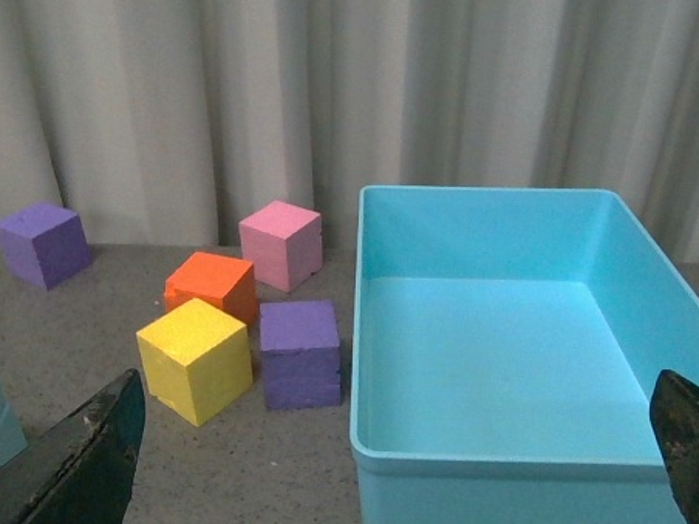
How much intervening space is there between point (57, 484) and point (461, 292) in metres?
0.557

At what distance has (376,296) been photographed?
0.605m

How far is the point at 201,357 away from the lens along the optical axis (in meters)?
0.430

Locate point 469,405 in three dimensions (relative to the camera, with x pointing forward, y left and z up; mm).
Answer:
(476, -92, -110)

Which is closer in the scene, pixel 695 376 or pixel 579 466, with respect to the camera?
pixel 579 466

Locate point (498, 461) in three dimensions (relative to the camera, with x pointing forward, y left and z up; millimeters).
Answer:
(311, -74, -100)

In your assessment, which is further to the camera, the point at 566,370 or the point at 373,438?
the point at 566,370

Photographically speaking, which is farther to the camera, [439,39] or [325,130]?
[325,130]

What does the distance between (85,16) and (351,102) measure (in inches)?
10.72

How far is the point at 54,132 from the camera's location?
641mm

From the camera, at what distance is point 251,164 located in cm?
65.8

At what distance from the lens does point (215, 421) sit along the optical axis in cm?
46.2

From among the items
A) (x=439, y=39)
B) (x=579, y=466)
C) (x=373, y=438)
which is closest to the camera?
(x=579, y=466)

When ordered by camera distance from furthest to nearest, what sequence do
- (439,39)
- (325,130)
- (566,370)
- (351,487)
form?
(325,130) → (439,39) → (566,370) → (351,487)

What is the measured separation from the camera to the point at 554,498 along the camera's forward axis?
0.327 m

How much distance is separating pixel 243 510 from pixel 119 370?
18.1 cm

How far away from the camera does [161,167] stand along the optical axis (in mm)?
642

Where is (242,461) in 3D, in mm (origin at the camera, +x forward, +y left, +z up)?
(431, 75, -139)

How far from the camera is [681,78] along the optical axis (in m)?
0.594

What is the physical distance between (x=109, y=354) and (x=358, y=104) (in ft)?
1.152

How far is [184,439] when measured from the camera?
0.447m

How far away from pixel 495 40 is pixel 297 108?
21.1 centimetres

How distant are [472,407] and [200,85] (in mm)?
409
